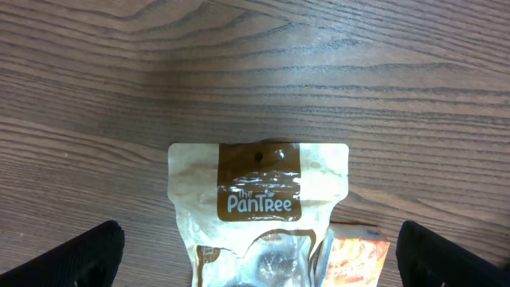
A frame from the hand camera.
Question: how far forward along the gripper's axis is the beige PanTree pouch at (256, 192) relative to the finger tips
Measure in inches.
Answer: 4.0

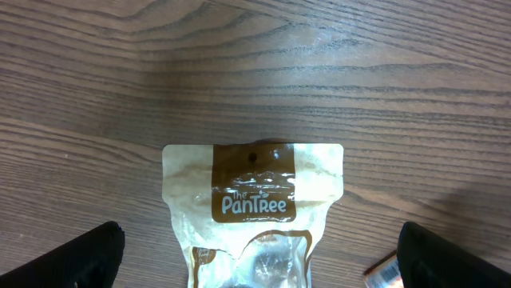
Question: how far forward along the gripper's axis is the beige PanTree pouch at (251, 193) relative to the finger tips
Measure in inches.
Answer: 4.1

